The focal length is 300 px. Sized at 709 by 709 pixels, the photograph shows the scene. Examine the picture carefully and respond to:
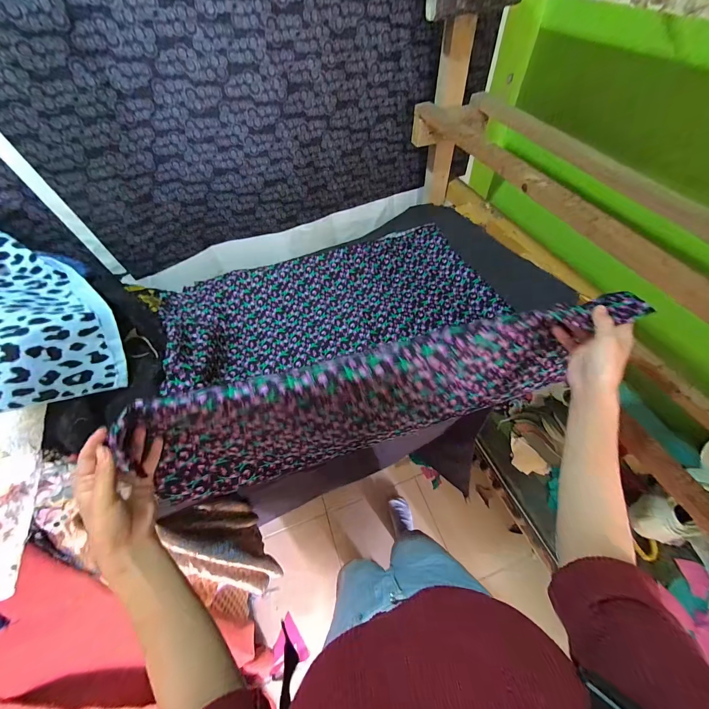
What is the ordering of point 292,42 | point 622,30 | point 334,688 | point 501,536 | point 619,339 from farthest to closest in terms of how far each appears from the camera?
point 501,536 → point 622,30 → point 292,42 → point 619,339 → point 334,688

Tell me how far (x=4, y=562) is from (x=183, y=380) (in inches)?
10.59

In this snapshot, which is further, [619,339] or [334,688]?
[619,339]

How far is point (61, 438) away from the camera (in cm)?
40.7

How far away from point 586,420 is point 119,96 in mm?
941

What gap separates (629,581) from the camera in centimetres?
29.0

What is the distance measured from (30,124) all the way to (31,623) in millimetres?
784

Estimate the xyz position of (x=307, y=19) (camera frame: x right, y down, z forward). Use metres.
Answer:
(-0.090, -0.640, 0.568)

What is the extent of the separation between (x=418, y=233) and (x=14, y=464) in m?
0.832

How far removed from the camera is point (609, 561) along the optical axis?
308mm

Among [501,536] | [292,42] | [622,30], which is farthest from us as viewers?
[501,536]

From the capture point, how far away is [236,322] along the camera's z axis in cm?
65.2

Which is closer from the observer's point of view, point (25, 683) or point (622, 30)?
point (25, 683)

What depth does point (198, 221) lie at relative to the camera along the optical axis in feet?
2.569

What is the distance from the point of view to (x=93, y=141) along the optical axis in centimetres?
57.5

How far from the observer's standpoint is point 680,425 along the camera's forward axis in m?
0.691

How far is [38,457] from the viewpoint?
1.266 ft

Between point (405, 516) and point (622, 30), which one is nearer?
point (622, 30)

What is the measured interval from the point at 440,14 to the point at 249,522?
3.973ft

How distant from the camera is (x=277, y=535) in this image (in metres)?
1.171

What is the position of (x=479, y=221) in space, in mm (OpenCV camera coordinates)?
(329, -351, 784)

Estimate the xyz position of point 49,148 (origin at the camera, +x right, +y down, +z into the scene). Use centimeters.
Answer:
(-56.0, -38.0, 54.7)

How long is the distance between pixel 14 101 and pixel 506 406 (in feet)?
3.750
